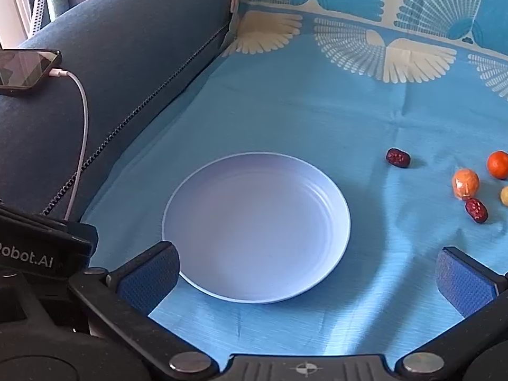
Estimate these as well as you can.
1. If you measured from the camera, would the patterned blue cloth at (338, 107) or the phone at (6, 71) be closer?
the phone
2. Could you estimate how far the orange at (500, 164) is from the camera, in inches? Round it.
about 18 inches
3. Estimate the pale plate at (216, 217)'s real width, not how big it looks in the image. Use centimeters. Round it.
about 20 centimeters
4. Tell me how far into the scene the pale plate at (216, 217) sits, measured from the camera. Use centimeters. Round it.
about 42 centimeters
